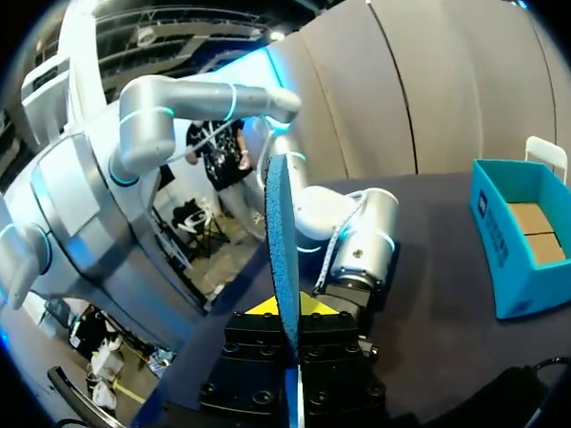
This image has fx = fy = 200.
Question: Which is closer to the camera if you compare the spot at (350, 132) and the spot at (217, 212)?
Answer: spot at (350, 132)

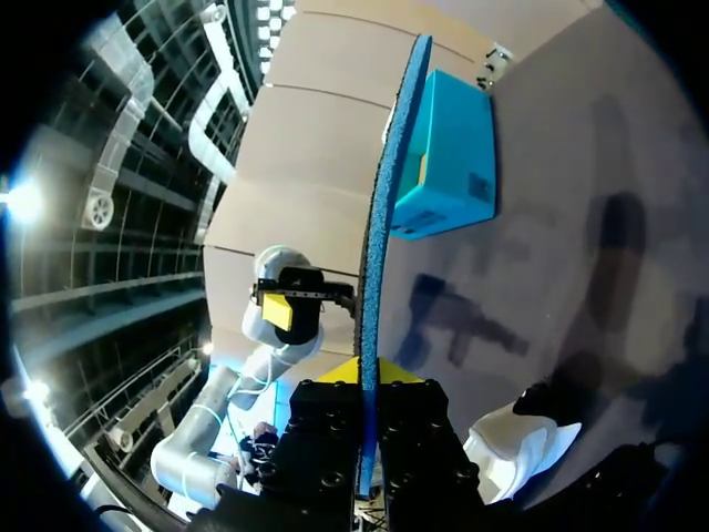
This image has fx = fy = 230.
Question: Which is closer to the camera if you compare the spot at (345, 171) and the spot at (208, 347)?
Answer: spot at (345, 171)

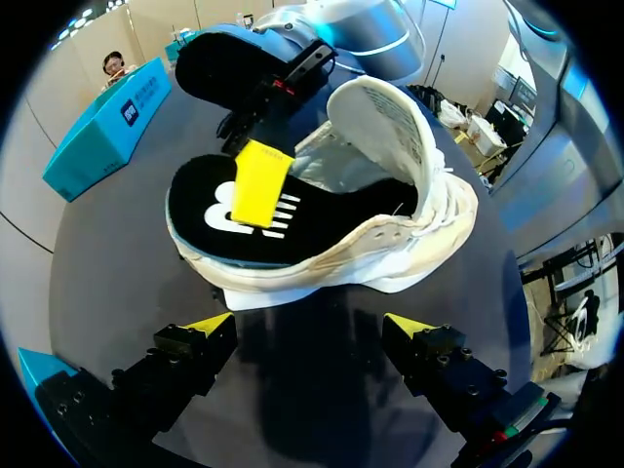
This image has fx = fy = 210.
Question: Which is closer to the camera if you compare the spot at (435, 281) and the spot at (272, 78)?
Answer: spot at (272, 78)

